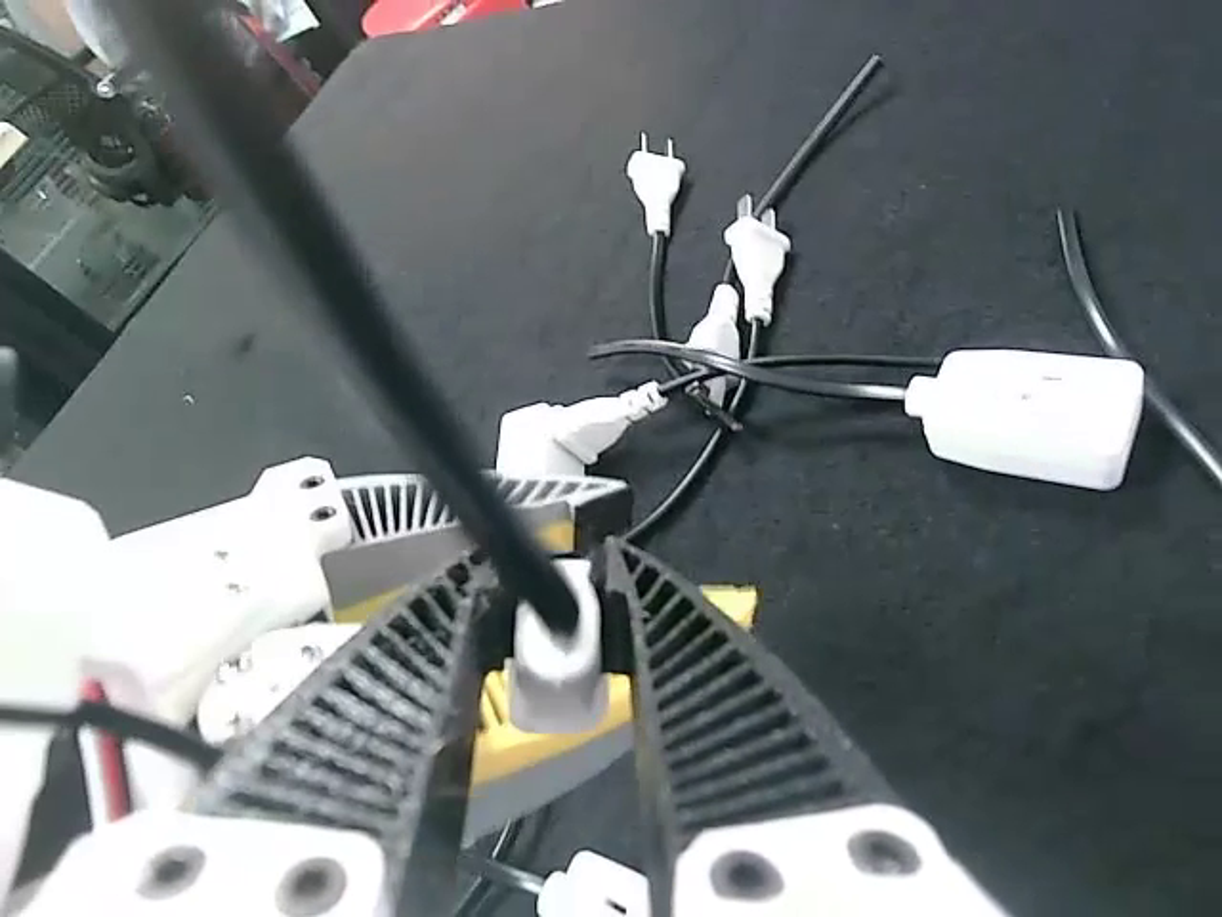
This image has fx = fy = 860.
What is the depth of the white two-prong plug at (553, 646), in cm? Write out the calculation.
Physical size: about 1.2 cm
Endpoints: (513, 650), (602, 642)
Size in the image = sqrt((602 - 513)^2 + (650 - 642)^2) = 89 px
Distance = focal length * physical size / size in the image = 860 * 1.2 / 89 = 11.6 cm
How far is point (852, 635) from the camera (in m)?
0.237
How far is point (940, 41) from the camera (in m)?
0.347
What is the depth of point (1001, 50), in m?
0.326
